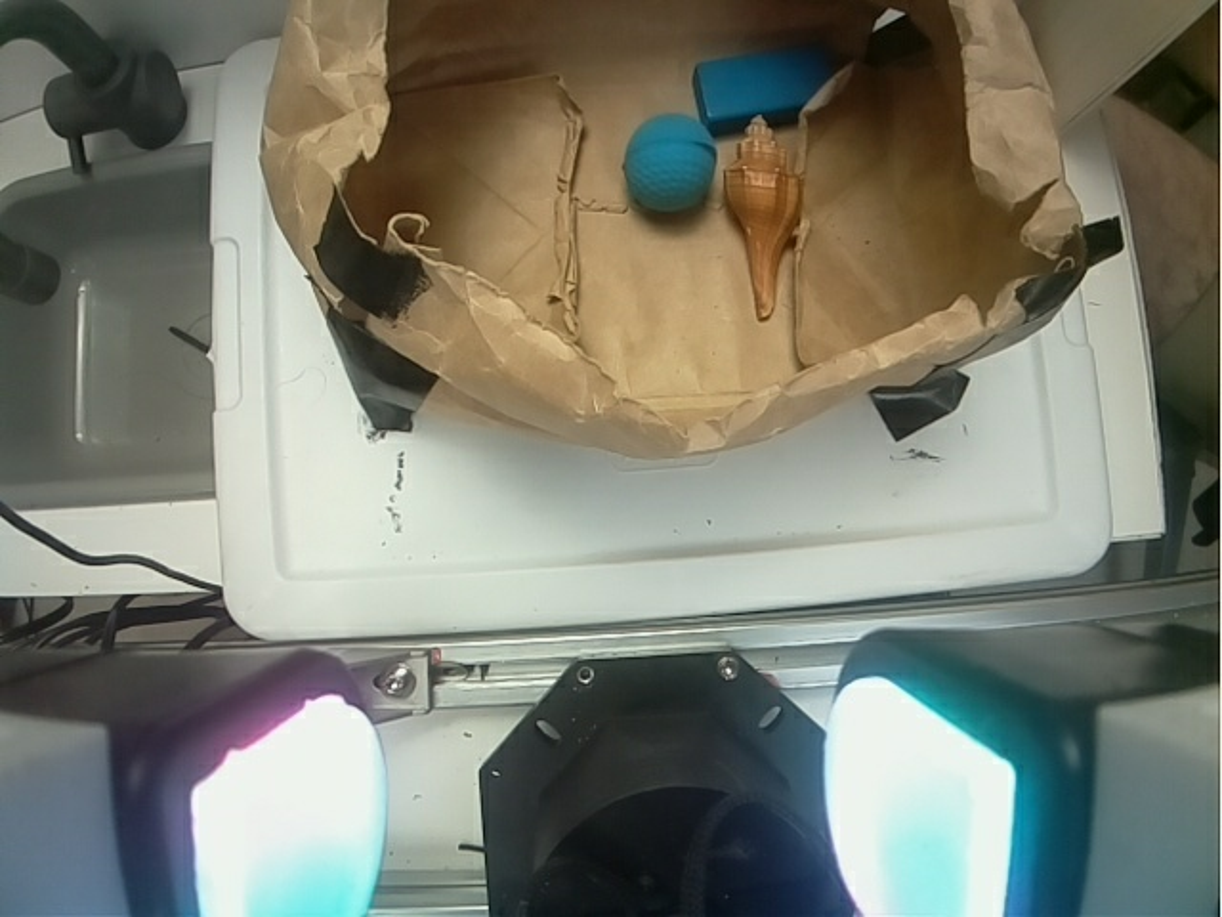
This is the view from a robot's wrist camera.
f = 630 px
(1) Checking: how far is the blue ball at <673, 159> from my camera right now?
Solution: Approximately 258 millimeters.
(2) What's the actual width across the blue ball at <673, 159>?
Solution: Approximately 39 millimeters.
